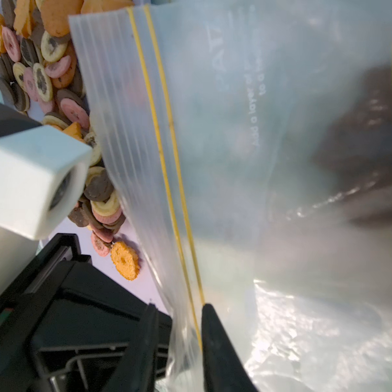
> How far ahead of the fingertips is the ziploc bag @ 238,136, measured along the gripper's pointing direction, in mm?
64
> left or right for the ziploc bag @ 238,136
right
